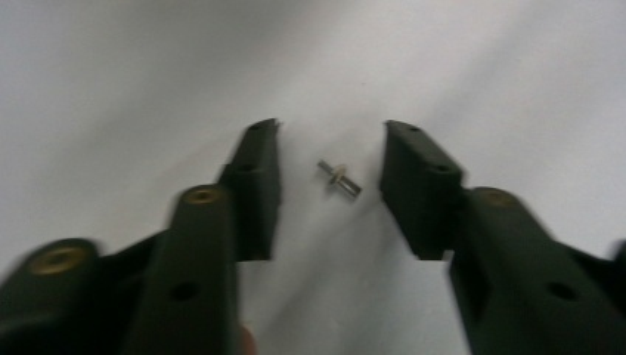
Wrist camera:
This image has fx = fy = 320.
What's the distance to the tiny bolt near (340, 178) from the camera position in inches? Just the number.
4.3
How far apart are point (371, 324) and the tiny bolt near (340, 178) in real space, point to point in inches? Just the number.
1.9
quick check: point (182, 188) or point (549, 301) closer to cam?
point (549, 301)
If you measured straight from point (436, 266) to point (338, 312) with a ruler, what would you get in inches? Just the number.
1.4
